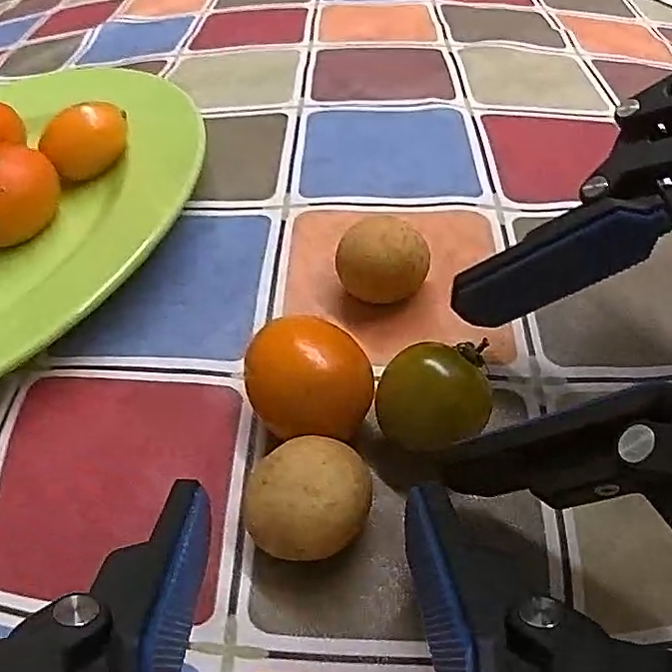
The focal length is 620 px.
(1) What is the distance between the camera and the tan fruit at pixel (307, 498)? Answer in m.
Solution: 0.122 m
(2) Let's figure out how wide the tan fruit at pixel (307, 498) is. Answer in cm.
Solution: 2.7 cm
